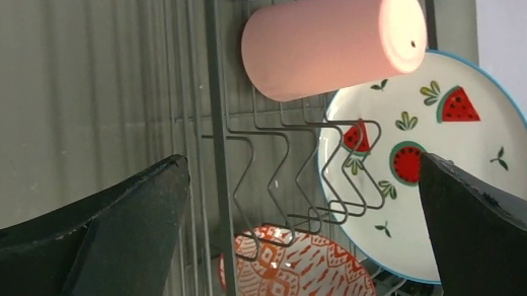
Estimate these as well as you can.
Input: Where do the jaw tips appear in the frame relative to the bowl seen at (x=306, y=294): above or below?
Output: The jaw tips appear above the bowl seen at (x=306, y=294) in the frame.
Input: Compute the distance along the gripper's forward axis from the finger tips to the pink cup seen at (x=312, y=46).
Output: Approximately 13.8 cm.
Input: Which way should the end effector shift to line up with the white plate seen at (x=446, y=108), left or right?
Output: Should be right.
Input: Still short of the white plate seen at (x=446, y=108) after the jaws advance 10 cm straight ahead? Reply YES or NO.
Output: YES
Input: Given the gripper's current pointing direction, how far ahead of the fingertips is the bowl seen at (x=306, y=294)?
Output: About 1.4 cm.
